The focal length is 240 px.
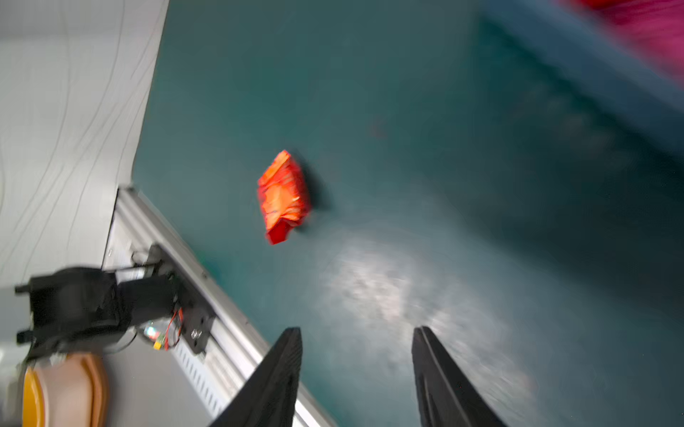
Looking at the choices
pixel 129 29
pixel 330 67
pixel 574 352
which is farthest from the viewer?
pixel 129 29

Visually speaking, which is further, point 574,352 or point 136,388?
point 136,388

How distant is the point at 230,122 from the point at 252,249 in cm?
17.2

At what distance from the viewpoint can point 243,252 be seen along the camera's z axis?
30.9 centimetres

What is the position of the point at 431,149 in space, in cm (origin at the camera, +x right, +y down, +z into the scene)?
(7.4, -4.8, 20.1)

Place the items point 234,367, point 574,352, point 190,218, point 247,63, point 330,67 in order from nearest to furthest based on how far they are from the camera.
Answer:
point 574,352 → point 330,67 → point 234,367 → point 247,63 → point 190,218

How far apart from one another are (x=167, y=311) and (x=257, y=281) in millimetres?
165

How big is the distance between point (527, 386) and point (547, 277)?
0.070 metres

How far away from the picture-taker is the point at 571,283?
15.3 cm

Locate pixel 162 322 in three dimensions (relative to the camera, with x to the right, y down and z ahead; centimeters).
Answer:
(-27.5, 15.8, 36.2)

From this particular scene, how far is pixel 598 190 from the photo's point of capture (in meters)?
0.149

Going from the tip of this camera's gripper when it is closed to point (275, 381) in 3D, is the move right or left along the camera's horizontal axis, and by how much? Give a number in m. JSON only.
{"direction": "left", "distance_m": 0.022}

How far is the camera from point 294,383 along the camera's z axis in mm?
92

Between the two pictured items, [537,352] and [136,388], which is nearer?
[537,352]

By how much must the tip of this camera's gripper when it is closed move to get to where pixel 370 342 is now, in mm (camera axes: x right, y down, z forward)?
(24, 61, 122)

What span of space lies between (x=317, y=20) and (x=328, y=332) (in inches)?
12.49

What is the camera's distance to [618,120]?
0.483 feet

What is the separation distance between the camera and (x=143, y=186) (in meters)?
0.464

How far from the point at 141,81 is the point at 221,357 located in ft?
1.628

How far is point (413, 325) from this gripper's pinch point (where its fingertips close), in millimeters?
125

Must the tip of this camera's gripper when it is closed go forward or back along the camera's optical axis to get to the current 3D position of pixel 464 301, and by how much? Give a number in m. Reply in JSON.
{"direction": "forward", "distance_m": 0.087}

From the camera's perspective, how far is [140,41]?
44.0cm

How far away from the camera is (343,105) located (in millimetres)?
246

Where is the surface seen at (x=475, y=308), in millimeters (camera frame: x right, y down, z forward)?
(98, 68, 178)

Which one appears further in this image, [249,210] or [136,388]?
[136,388]

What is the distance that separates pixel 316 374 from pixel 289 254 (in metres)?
0.117

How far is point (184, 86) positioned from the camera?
0.409m
